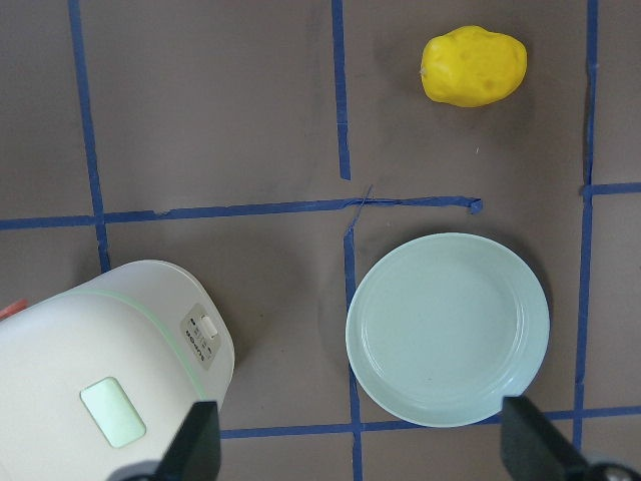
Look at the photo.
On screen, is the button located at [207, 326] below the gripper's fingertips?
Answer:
no
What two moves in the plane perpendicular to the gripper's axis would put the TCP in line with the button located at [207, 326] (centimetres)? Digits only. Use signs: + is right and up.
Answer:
(-11.1, -3.7)
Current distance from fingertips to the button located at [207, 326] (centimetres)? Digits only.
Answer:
26.3
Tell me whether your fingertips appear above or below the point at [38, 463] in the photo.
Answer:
above
